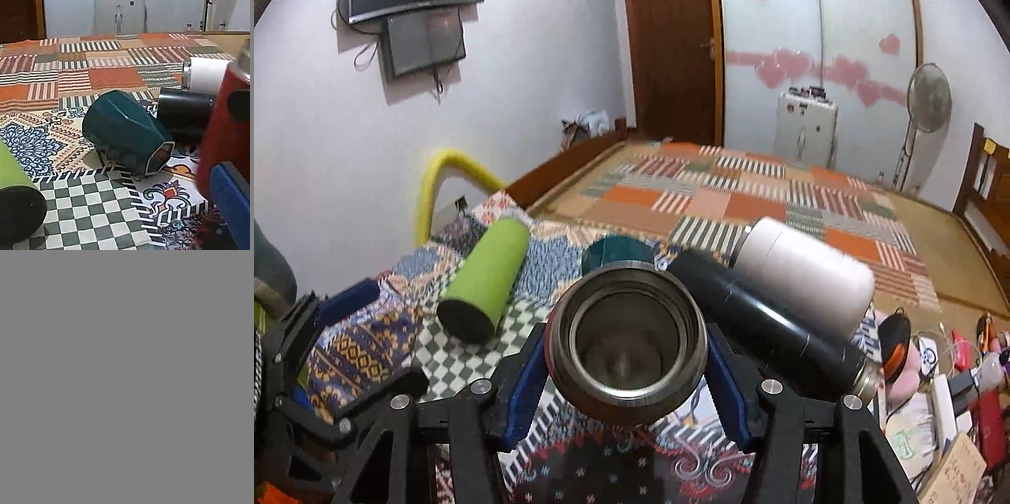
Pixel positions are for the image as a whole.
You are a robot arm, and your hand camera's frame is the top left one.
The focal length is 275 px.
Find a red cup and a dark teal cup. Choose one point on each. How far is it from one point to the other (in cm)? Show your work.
Red cup: at (240, 126), depth ≈ 16.1 cm
Dark teal cup: at (125, 135), depth ≈ 27.2 cm
Gap in the image plane ≈ 7.1 cm
Depth gap = 27.2 − 16.1 = 11.1 cm
Distance = √(gap in the image plane² + depth gap²) = √(7.1² + 11.1²) = 13.2 cm
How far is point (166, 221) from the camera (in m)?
0.23
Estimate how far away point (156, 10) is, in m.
2.28
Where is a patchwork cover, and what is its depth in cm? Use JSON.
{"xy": [85, 72], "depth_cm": 101.8}
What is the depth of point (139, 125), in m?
0.27
